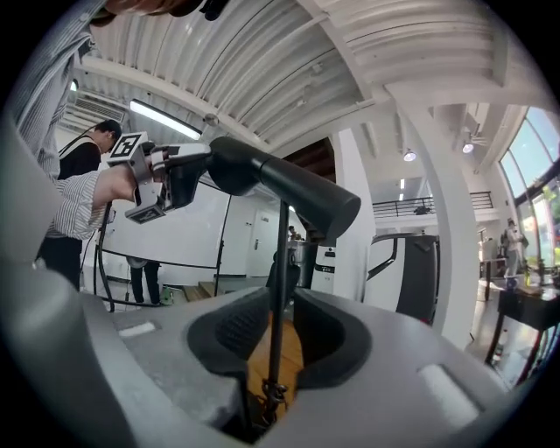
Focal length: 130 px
Next, the distance between the spot at (353, 234) and the spot at (198, 134). Measure in meters. 2.42
Tell me the distance between the camera and the spot at (270, 228). Measure in meters. 4.35
Which of the two, the spot at (240, 223) or the spot at (299, 172), is further from the camera? spot at (240, 223)
Any idea how far the spot at (299, 172) is from the spot at (270, 228) (meters)? 4.24
Is the spot at (198, 134) farther from the camera than the spot at (273, 168), or is it the other way around? spot at (198, 134)
How long would a straight line from the spot at (273, 168) to the spot at (295, 277) be (meters)? 0.98
Let me know the depth of the spot at (295, 277). Measure in meters. 0.99
Distance of the spot at (353, 234) from camera < 0.6 metres? no
